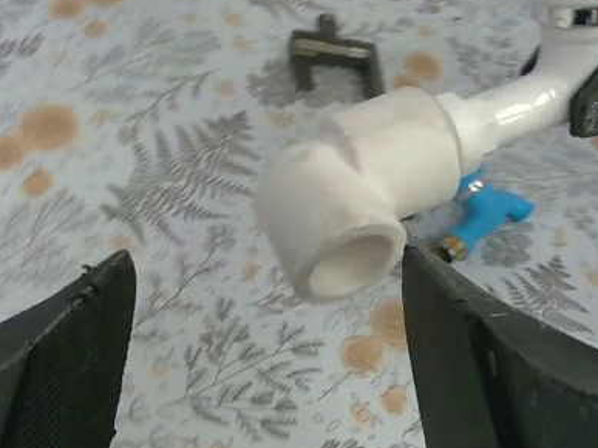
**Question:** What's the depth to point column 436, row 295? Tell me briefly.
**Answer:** Measured from the camera, point column 436, row 295 is 0.126 meters away.

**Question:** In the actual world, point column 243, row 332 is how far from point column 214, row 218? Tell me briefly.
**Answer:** The estimated distance from point column 214, row 218 to point column 243, row 332 is 0.094 meters.

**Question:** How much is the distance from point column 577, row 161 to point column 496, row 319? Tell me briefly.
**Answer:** distance from point column 577, row 161 to point column 496, row 319 is roughly 0.553 meters

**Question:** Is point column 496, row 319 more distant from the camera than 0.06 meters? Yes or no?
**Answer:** yes

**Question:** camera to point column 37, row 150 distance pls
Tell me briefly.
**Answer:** Looking through the camera, point column 37, row 150 is about 0.462 meters away.

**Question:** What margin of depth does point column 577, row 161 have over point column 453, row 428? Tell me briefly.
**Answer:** The front-to-back separation from point column 453, row 428 back to point column 577, row 161 is 0.484 meters.

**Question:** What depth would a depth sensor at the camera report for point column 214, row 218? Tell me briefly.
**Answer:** The estimated depth of point column 214, row 218 from the camera is 0.469 meters.

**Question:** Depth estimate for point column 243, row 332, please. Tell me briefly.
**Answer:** From where the picture was taken, point column 243, row 332 is about 0.429 meters away.

